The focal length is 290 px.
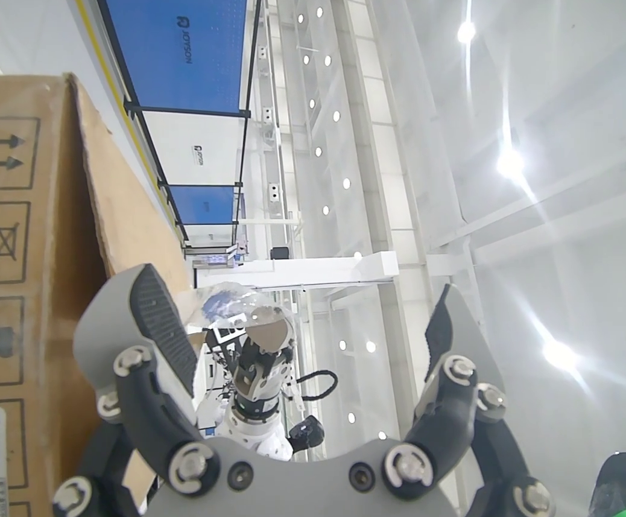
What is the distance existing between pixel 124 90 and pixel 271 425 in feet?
10.357

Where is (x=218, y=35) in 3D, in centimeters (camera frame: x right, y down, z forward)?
(-70.3, -165.7, 212.8)

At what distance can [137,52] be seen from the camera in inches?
84.04

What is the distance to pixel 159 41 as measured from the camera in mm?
2089

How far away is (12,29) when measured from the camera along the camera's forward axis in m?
1.098

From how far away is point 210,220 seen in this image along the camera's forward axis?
5.239 meters

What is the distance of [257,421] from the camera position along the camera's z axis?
1.221 feet

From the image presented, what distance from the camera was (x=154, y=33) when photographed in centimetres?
202.3

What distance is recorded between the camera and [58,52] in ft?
4.833

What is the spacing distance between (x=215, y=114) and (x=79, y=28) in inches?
50.58

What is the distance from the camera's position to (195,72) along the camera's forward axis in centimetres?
239.4

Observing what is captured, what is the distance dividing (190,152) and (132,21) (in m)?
1.502

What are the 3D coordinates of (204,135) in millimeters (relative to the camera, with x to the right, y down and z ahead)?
(-1179, -1339, 3119)

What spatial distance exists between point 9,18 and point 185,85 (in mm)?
1522

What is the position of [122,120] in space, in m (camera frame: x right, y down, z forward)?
(-1.701, -1.235, 2.506)

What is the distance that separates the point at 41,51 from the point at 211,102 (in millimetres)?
1522

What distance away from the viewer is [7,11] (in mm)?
1050

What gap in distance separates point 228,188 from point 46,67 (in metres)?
2.858
